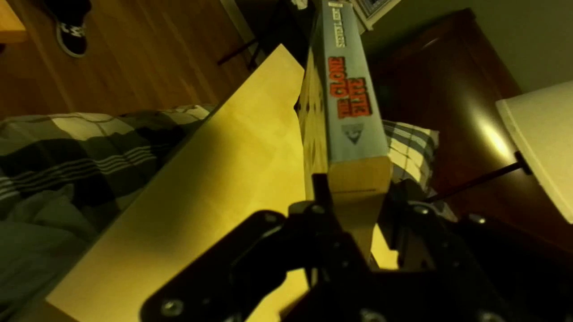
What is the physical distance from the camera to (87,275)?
22.8 cm

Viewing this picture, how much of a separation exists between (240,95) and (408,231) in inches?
14.65

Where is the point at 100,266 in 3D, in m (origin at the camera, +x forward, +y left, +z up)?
(0.237, 0.136, -0.075)

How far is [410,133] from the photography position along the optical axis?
1.41 meters

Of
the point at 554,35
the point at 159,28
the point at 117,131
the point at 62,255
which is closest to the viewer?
the point at 62,255

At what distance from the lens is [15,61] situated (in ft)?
4.18

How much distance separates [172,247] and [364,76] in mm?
214

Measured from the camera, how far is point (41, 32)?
4.600 feet

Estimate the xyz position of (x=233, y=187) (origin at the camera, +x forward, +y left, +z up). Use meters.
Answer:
(0.366, 0.062, -0.028)

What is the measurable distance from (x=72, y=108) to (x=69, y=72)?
18.4cm

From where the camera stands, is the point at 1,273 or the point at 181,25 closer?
the point at 1,273

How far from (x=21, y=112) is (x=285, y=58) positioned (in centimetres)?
113.9

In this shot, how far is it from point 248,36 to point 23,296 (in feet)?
7.86

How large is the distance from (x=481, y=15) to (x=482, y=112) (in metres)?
0.45

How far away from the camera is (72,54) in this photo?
1.43 meters

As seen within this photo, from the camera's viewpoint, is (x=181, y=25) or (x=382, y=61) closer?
(x=382, y=61)

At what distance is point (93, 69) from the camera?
4.928 ft

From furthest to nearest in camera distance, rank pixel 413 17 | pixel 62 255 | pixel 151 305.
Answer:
pixel 413 17 → pixel 62 255 → pixel 151 305

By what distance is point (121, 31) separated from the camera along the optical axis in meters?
1.72

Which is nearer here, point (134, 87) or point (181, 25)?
point (134, 87)

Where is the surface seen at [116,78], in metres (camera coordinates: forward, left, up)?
(1.562, 0.822, 0.397)

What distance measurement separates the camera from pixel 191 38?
210.9cm

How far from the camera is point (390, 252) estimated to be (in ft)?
1.75
